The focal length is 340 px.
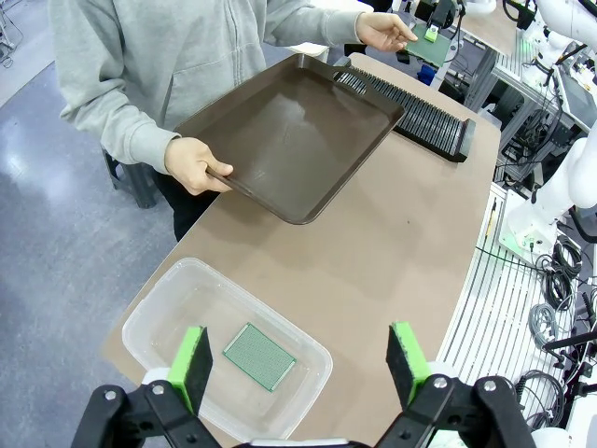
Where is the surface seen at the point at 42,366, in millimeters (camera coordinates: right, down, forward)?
(-1250, 674, 1196)

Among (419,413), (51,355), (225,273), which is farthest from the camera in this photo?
(51,355)

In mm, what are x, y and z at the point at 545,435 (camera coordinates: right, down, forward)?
(423, 356, 383)

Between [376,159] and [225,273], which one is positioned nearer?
[225,273]

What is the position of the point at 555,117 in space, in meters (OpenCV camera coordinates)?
(1.511, -0.653, 1.496)

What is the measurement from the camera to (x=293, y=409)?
51.7cm

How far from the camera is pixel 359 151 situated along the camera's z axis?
1.990 ft

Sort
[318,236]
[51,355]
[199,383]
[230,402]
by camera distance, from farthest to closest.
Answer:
1. [51,355]
2. [318,236]
3. [230,402]
4. [199,383]

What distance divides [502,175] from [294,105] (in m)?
1.923

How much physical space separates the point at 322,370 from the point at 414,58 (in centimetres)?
303.3

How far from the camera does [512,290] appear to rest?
0.878 m

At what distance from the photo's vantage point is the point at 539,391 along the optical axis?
0.730m

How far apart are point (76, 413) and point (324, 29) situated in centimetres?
175.3

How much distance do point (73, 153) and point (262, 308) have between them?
1924mm

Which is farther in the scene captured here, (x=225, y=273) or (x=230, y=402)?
(x=225, y=273)

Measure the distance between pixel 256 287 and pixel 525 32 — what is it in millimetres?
2753

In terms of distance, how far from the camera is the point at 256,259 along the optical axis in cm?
69.2

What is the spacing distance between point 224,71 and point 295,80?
16.5cm

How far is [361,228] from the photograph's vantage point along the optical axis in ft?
2.472

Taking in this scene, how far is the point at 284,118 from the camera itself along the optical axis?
25.42 inches

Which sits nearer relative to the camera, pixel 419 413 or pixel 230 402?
pixel 419 413

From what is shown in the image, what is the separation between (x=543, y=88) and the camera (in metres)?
1.445

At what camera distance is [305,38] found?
2.307 feet
